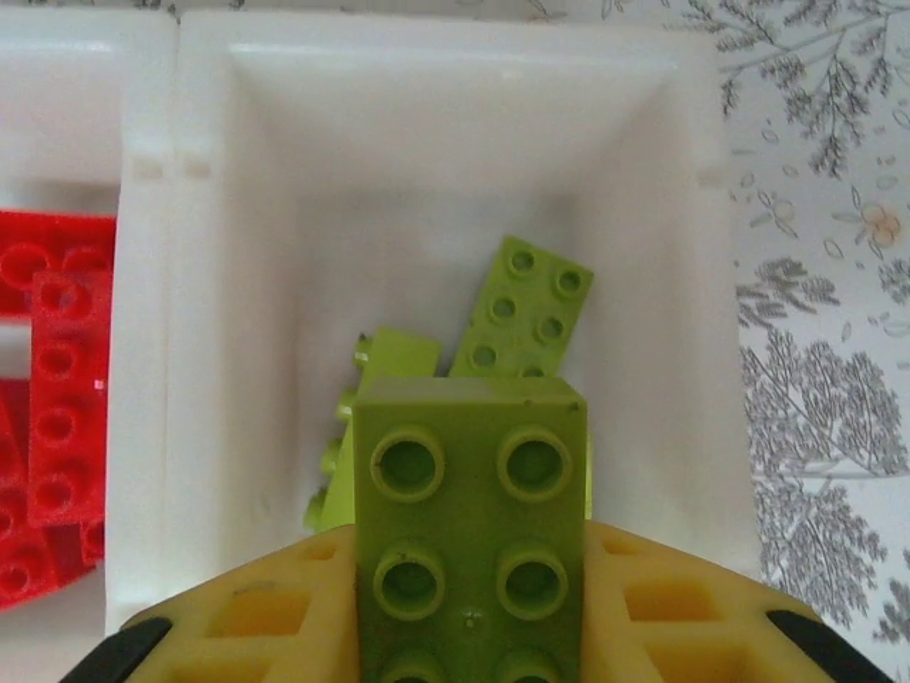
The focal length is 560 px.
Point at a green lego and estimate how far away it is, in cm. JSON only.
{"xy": [393, 352], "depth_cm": 15.6}
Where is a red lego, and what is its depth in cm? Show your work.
Location: (71, 309)
Edges: (64, 524), (73, 272)
Size in the image = √((73 − 64)² + (524 − 272)²) = 252 px
Actual size ≈ 6.2 cm
Distance = focal length × actual size / size in the image = 560 × 6.2 / 252 = 13.8 cm
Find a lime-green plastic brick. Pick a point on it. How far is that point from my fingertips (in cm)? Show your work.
Where the fingertips would meet: pixel (466, 552), depth ≈ 9.3 cm
Lime-green plastic brick: pixel (469, 463), depth ≈ 7.2 cm
Forward = object depth − fingertip depth = 7.2 − 9.3 = -2.1 cm
Right of the fingertips ≈ 0.0 cm
Down from the fingertips ≈ -2.0 cm
Total distance = √(forward² + right² + down²) = √((-2.1)² + 0.0² + (-2.0)²) = 2.9 cm
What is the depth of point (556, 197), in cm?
19.9
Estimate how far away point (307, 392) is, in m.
0.187
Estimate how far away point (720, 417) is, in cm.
11.8
